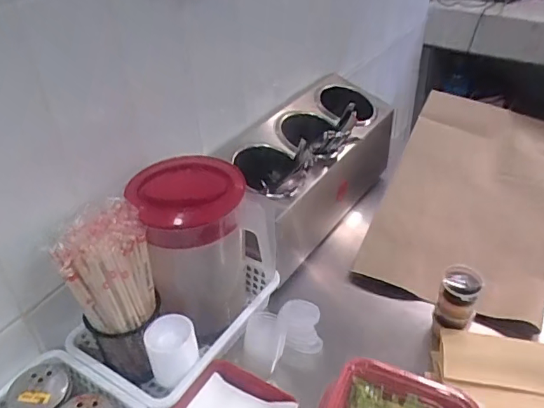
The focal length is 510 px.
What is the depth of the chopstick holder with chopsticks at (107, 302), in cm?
57.7
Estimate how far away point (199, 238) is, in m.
0.587
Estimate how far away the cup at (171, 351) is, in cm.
60.1
